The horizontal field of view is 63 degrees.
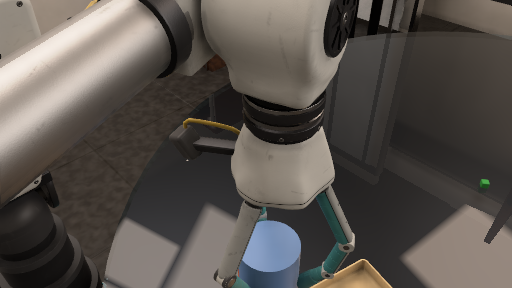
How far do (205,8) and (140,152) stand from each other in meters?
1.949

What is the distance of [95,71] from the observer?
197 millimetres

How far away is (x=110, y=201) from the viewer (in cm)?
184.8

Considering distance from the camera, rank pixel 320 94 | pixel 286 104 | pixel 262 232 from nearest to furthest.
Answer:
pixel 286 104 < pixel 320 94 < pixel 262 232

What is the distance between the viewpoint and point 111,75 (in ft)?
0.667

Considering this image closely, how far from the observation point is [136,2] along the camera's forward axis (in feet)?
0.730

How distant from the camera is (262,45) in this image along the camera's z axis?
9.31 inches

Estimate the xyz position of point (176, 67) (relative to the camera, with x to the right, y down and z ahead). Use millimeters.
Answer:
(-47, -45, 246)

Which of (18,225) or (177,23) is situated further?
(18,225)

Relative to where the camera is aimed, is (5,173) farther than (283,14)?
No

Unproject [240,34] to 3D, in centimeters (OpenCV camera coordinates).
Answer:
(-0.9, -6.3, 23.9)

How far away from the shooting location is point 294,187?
304mm

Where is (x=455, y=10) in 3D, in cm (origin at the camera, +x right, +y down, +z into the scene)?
(154.9, -103.7, 323.7)

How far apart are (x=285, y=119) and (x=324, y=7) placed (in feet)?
0.265

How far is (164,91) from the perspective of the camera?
2.553m

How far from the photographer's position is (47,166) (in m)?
0.190

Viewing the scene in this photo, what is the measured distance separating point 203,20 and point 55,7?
3.222 metres

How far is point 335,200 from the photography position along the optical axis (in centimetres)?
35.1

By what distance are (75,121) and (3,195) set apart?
1.68 inches

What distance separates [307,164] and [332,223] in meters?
0.083

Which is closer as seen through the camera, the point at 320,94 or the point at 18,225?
the point at 320,94

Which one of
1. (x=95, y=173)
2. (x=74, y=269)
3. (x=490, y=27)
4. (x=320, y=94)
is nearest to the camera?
(x=320, y=94)

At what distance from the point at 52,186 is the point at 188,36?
1.722 feet
